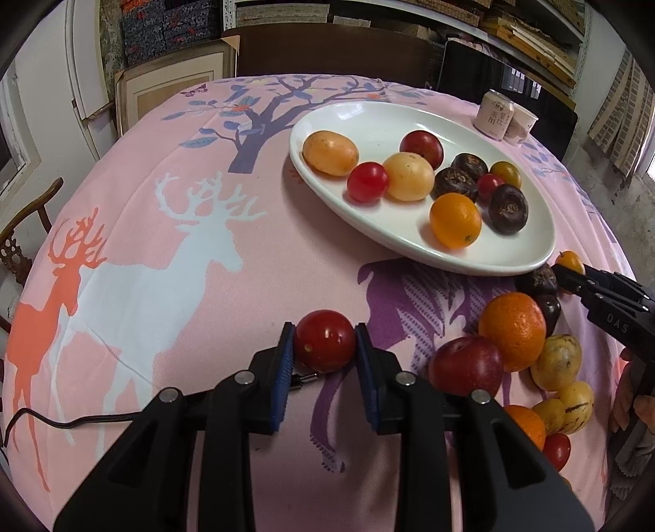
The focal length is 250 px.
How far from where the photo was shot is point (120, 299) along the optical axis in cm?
12.1

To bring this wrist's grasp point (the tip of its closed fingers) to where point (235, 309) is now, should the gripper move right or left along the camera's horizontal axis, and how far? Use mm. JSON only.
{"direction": "left", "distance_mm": 49}

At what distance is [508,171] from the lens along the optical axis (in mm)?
183

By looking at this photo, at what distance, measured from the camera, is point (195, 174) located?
7.67 inches

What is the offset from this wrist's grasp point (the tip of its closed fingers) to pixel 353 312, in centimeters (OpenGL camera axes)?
(1.7, 1.1, -0.9)

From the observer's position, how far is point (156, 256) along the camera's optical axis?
141 mm

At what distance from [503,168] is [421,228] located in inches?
4.94

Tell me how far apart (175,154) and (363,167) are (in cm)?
19.9

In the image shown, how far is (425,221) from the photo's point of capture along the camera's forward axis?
0.175m

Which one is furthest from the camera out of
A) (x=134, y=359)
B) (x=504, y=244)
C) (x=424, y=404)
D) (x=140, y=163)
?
(x=140, y=163)

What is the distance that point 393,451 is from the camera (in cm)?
9.6

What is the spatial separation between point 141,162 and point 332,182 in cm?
21.1

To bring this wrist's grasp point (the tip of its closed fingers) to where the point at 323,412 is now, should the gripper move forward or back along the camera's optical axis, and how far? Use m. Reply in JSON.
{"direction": "back", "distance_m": 0.024}

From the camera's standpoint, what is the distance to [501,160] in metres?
0.224

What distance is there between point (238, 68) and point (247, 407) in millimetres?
1170

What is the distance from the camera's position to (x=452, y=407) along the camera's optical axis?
6.8 cm

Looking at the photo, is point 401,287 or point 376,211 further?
point 376,211

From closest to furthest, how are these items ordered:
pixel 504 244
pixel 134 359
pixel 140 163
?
pixel 134 359 < pixel 504 244 < pixel 140 163

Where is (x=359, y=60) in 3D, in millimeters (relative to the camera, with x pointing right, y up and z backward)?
(148, 877, -778)

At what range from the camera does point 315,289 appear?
14.5 cm

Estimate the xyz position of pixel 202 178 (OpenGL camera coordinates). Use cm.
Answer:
(-10.7, 8.1, -19.3)

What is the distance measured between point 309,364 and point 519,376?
13.9 cm

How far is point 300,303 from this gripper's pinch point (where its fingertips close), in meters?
0.022

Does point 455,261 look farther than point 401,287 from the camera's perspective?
No

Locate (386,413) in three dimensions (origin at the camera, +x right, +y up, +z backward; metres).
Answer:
(0.019, -0.044, -0.067)

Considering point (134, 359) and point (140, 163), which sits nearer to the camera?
point (134, 359)

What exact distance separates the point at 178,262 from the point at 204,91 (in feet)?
1.410
